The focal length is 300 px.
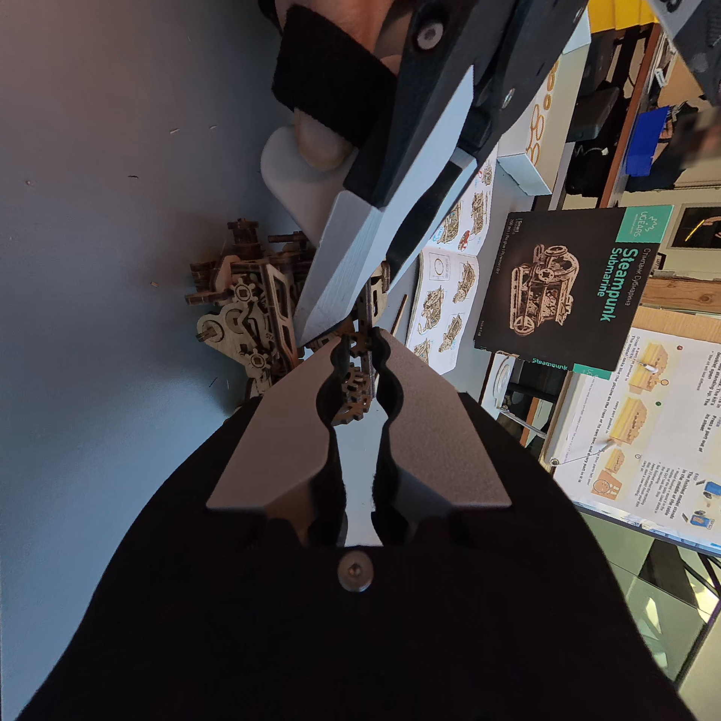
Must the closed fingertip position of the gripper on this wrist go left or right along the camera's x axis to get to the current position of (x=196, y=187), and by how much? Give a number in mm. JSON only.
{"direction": "left", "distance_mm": 72}

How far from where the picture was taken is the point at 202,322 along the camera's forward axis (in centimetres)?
13.2

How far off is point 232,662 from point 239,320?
0.353 ft

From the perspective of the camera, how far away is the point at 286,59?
0.279ft

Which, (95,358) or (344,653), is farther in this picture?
(95,358)

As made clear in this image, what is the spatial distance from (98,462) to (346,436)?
0.174 meters

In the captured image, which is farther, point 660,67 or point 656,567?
point 656,567

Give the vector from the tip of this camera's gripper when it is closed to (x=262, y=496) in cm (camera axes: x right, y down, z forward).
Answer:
(-2.0, 4.3, -8.7)

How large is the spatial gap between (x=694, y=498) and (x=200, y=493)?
26.62 inches

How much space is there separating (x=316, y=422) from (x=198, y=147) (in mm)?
133

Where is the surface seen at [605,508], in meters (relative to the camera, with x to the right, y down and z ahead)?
(0.397, 0.240, 0.490)

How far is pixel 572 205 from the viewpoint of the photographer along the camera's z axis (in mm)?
3003

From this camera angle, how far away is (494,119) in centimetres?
11.5

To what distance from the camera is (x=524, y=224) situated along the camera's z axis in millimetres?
420

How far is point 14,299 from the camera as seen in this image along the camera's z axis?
0.104 metres

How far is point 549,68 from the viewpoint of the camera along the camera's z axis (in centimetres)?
12.0

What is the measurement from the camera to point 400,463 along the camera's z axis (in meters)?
0.072

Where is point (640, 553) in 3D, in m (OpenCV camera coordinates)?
(2.998, 2.066, 3.235)

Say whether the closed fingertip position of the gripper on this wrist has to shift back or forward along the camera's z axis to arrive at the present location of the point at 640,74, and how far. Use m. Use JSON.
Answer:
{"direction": "forward", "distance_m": 1.173}

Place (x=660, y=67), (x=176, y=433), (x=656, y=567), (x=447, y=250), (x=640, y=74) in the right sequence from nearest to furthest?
(x=176, y=433) → (x=447, y=250) → (x=640, y=74) → (x=660, y=67) → (x=656, y=567)

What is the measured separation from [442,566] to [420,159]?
0.099 meters

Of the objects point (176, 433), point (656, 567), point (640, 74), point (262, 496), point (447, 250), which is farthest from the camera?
point (656, 567)

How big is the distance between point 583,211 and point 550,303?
0.114 metres

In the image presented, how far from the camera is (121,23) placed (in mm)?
106

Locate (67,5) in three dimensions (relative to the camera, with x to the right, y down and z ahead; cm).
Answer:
(-9.3, -11.2, 9.6)

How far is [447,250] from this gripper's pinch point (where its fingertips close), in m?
0.221

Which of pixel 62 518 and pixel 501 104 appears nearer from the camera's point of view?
pixel 501 104
